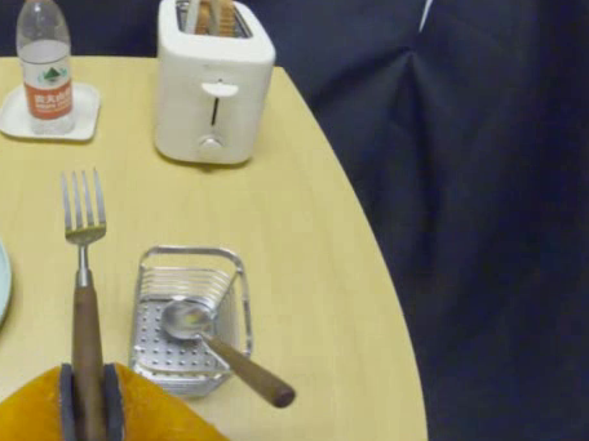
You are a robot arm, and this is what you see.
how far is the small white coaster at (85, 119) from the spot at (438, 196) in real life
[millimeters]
About 741 mm apart.
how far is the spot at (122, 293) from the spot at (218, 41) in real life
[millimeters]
About 302 mm apart.
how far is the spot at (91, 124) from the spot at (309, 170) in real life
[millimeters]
About 295 mm apart.
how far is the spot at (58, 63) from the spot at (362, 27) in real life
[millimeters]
About 696 mm apart.
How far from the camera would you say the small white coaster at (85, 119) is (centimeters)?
48.1 cm.
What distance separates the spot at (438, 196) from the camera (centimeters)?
About 89.8 cm from the camera.
